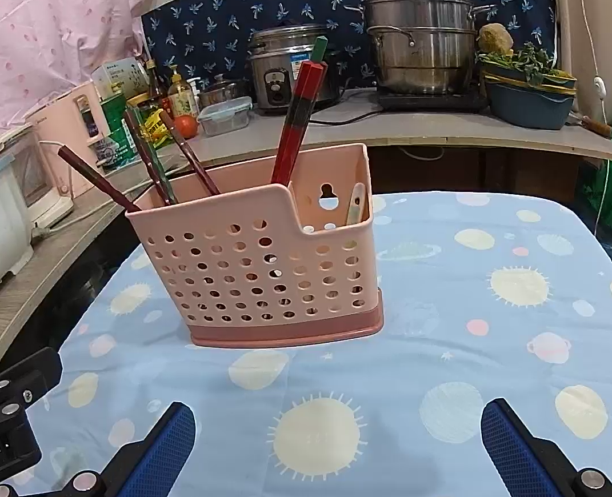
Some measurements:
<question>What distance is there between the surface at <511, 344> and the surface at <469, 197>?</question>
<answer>27 centimeters</answer>
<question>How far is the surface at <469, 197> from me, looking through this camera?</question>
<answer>46 centimeters</answer>
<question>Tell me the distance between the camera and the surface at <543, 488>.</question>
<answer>5 centimeters</answer>
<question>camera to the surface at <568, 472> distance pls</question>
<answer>5 centimeters</answer>
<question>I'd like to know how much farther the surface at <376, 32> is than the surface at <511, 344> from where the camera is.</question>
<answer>50 centimeters</answer>
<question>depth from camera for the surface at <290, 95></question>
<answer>90 centimeters</answer>
